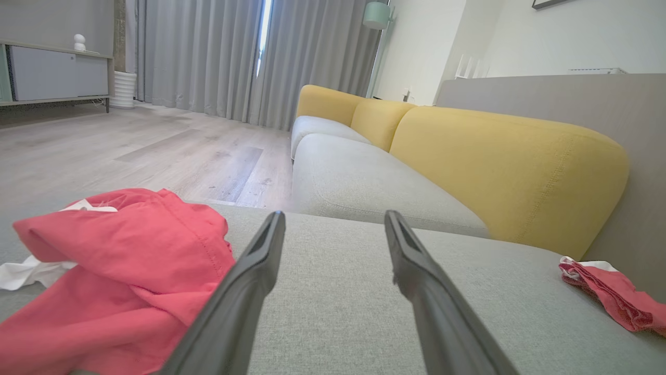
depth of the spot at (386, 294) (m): 0.3
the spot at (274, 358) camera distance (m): 0.2
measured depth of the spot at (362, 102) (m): 2.6
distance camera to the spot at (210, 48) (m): 3.1
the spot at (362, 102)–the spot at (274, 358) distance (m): 2.7
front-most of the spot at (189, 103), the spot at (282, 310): spot at (282, 310)
